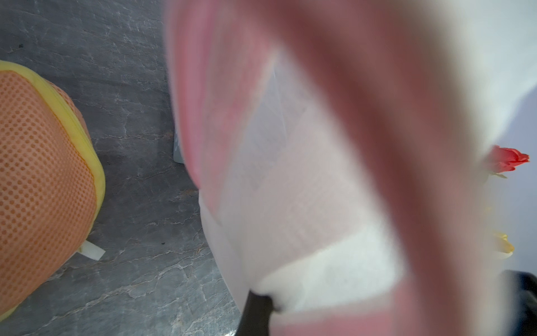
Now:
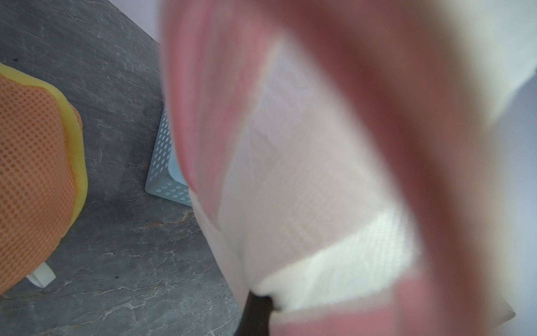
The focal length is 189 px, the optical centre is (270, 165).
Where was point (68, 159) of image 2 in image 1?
[73, 145]
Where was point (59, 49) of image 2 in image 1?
[58, 22]
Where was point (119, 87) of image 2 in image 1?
[127, 53]
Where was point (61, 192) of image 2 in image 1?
[75, 181]
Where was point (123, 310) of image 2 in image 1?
[174, 270]
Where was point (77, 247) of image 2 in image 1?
[123, 220]
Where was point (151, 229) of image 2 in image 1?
[187, 197]
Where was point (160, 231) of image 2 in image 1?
[196, 198]
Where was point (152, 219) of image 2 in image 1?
[186, 187]
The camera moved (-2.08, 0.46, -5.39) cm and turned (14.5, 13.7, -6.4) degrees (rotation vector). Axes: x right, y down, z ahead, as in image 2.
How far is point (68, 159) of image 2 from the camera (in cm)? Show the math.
In image 1: (73, 145)
Lens distortion: small
Without the rotation = (73, 145) rotated by (-14.5, -13.7, 6.4) degrees = (-49, 162)
Disparity in x = -49 - 68 = -117 px
Pixels from centre = -49 - 270 = -319 px
Depth = (focal length * move right - pixels from centre * move ahead) / disparity = (189 * (-2.08) - (-319) * (-5.39)) / (-117) = (-393.12 - 1719.41) / (-117) = -2112.53 / (-117) = 18.1 cm
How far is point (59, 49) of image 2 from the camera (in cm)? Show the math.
In image 1: (58, 22)
Lens distortion: small, but non-square pixels can throw off triangulation
Estimated depth ≈ 29.6 cm
